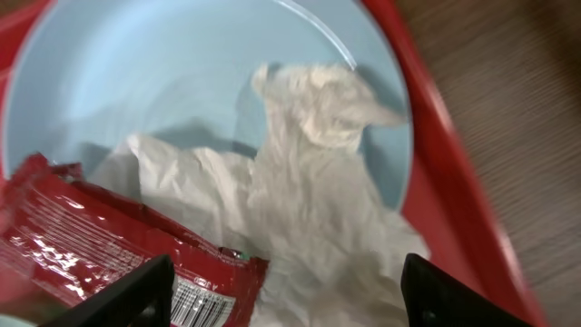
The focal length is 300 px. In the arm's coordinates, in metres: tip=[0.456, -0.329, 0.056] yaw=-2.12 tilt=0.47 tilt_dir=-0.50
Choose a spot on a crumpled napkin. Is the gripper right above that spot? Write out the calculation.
Crumpled napkin: pixel (309, 200)
Where the gripper would land: (290, 246)
Gap right in the picture: about 0.008 m
Gap up in the picture: about 0.019 m
Picture right, in the arm's axes = (cos(yaw), sin(yaw)) = (cos(-2.12), sin(-2.12)) = (-0.522, -0.853)
Picture up, in the arm's axes = (-sin(yaw), cos(yaw)) = (0.853, -0.522)
Move = gap right * picture right + gap up * picture up = 0.008 * (-0.522, -0.853) + 0.019 * (0.853, -0.522) = (0.012, -0.017) m
New position = tip + move = (0.456, -0.329) + (0.012, -0.017) = (0.468, -0.346) m
Length of the move = sqrt(0.012^2 + (-0.017)^2) = 0.021 m
Lined up (within 0.02 m)? 0.021 >= 0.02, so no
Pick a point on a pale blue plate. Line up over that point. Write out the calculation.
Pale blue plate: pixel (182, 74)
Where the gripper would land: (290, 246)
Gap right in the picture: about -0.056 m
Gap up in the picture: about 0.080 m
Picture right, in the arm's axes = (cos(yaw), sin(yaw)) = (cos(-2.12), sin(-2.12)) = (-0.522, -0.853)
Picture up, in the arm's axes = (-sin(yaw), cos(yaw)) = (0.853, -0.522)
Move = gap right * picture right + gap up * picture up = -0.056 * (-0.522, -0.853) + 0.080 * (0.853, -0.522) = (0.097, 0.006) m
New position = tip + move = (0.456, -0.329) + (0.097, 0.006) = (0.553, -0.323) m
Length of the move = sqrt(0.097^2 + 0.006^2) = 0.097 m
Lined up already (within 0.02 m)? 0.097 >= 0.02, so no
